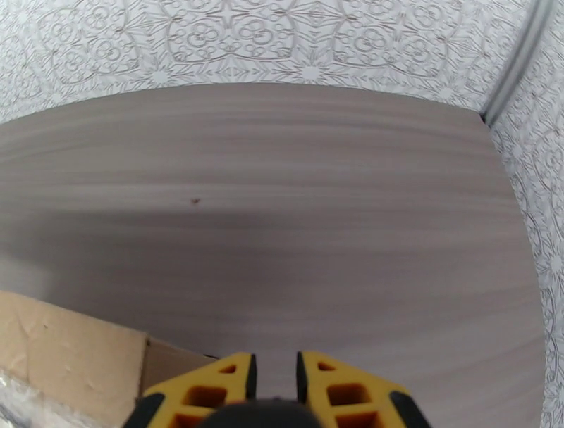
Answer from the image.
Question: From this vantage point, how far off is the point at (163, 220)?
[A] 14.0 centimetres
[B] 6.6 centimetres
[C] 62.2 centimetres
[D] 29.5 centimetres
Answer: [D]

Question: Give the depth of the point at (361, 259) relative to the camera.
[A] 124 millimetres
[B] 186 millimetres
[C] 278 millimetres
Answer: [C]

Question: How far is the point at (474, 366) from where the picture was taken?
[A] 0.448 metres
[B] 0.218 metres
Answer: [B]

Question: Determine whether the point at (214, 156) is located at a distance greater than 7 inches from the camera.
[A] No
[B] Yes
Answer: [B]

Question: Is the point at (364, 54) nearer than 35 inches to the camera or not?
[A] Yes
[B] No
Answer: [A]

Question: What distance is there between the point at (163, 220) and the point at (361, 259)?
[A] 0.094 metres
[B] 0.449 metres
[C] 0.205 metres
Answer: [C]

